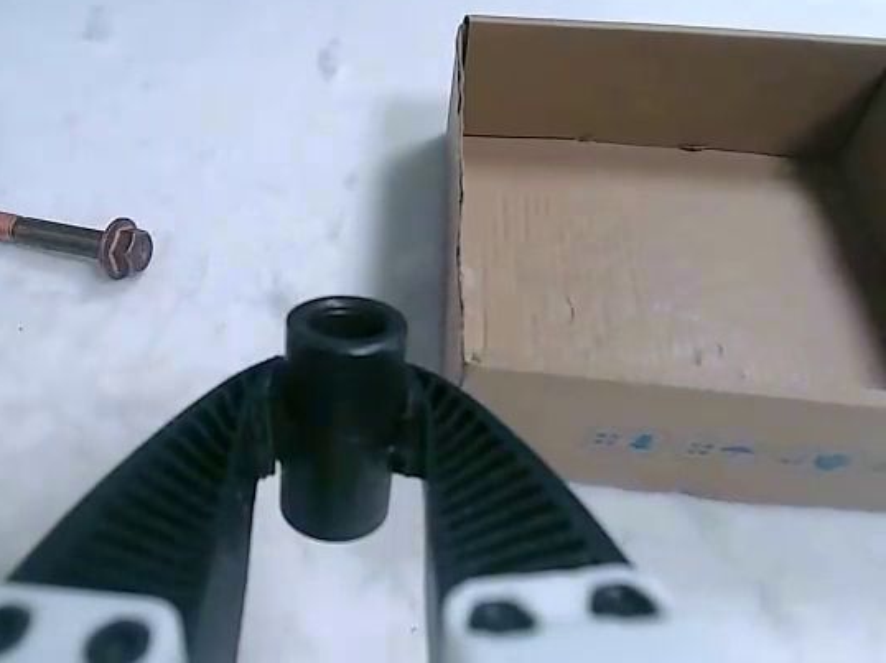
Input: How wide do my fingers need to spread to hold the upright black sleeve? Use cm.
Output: 2.5cm
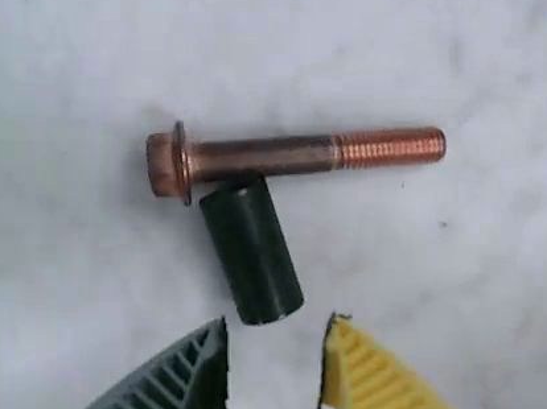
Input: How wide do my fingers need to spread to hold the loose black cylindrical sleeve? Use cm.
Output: 1.7cm
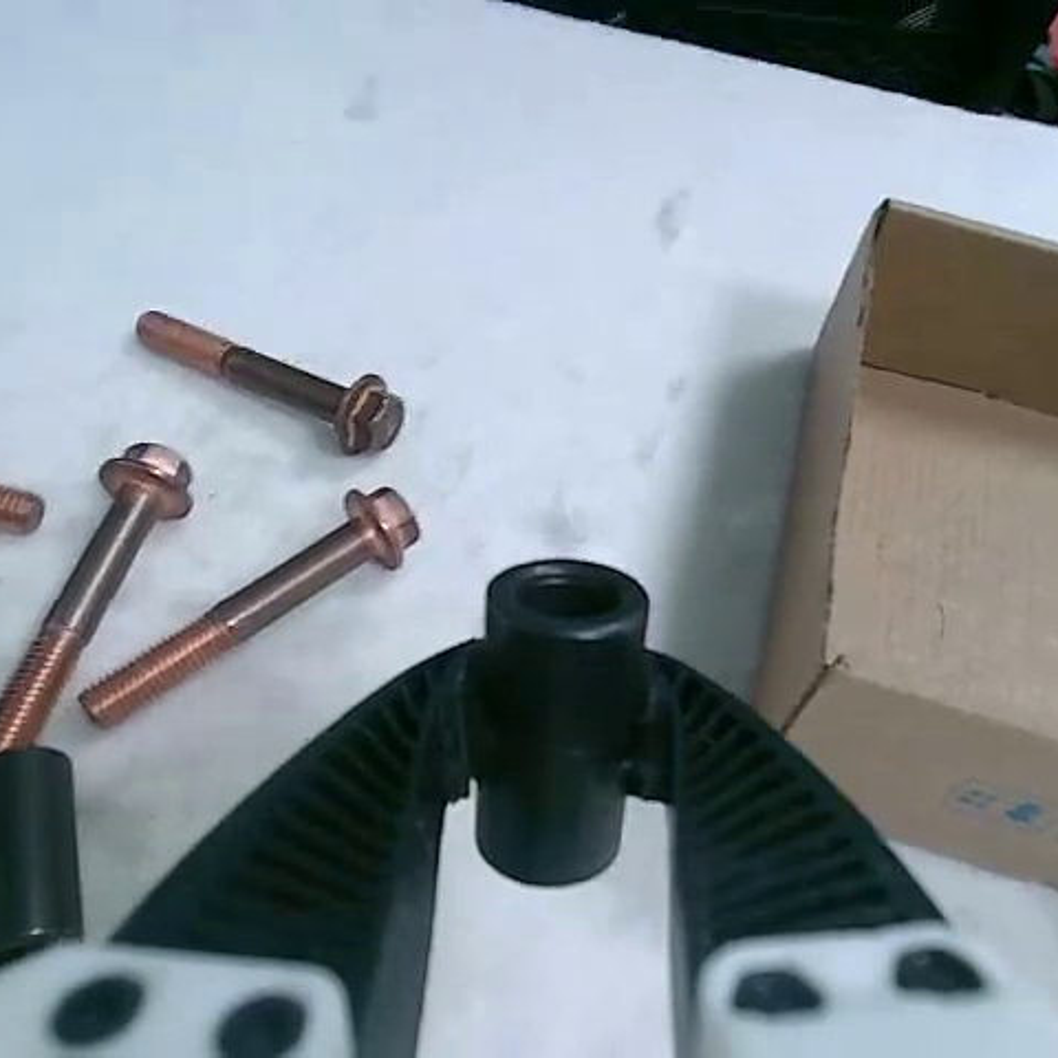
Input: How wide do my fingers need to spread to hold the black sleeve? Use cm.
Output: 2.5cm
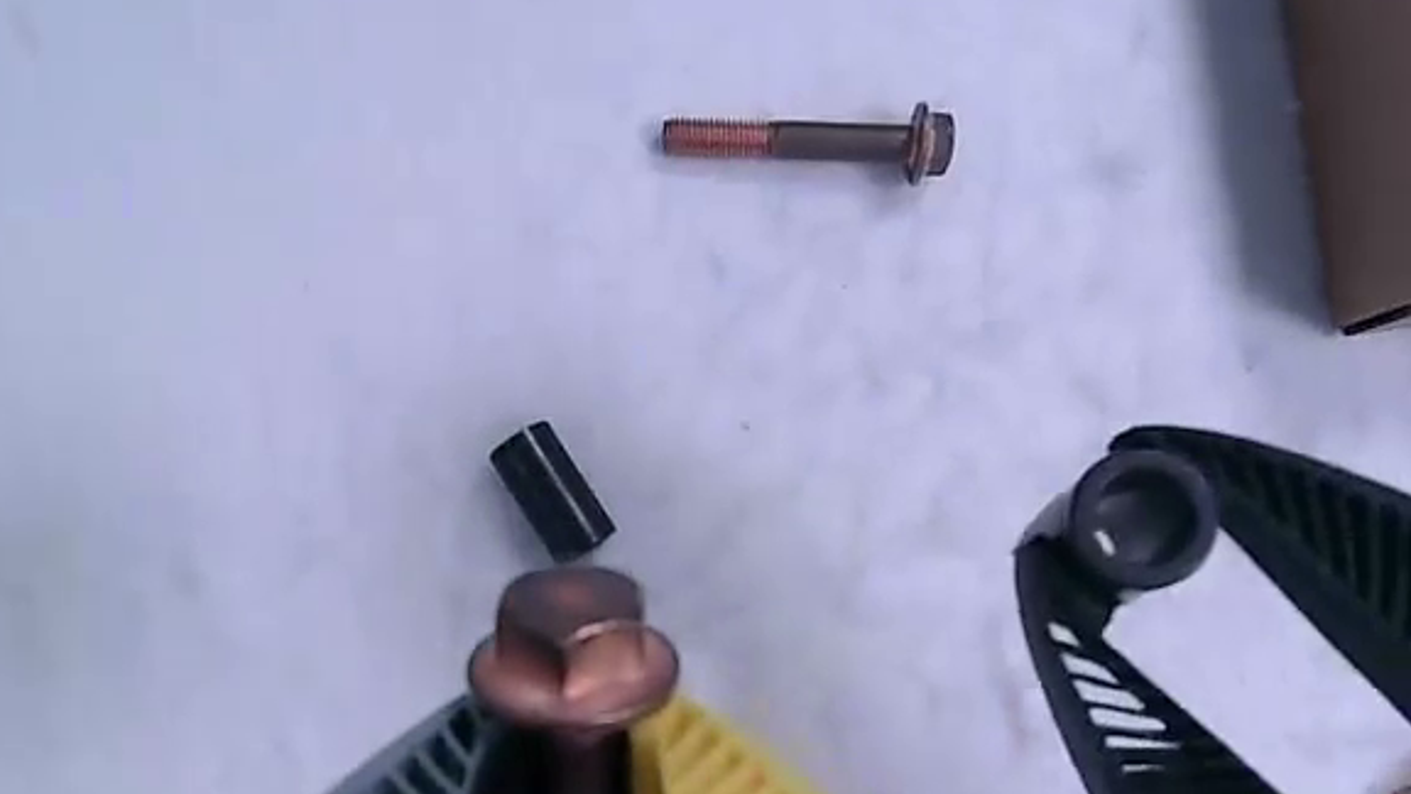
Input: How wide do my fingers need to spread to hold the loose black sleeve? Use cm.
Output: 1.7cm
